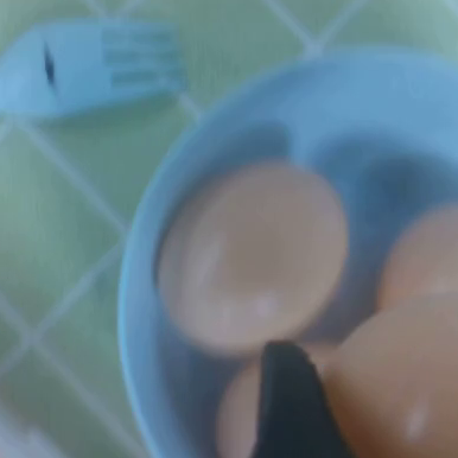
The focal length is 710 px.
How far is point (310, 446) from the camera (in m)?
0.086
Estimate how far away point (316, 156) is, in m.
0.204
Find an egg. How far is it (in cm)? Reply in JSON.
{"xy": [253, 253], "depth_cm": 18.0}
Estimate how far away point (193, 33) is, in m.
0.229
